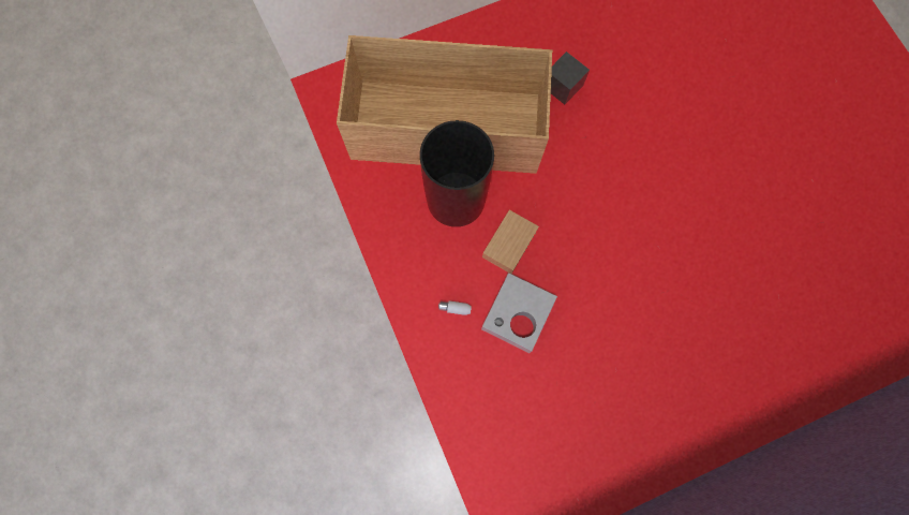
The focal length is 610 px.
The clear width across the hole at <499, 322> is 1.3 cm.
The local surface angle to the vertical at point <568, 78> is 89°.
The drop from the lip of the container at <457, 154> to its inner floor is 16.5 cm.
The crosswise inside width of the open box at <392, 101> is 13.2 cm.
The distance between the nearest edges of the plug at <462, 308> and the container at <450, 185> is 11.7 cm.
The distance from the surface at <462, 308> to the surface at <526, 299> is 9.4 cm.
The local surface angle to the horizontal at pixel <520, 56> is 90°.
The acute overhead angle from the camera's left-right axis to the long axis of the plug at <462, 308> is 8°.
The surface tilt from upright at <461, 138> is 0°.
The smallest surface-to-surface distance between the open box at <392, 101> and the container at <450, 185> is 0.5 cm.
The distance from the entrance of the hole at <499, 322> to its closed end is 2.4 cm.
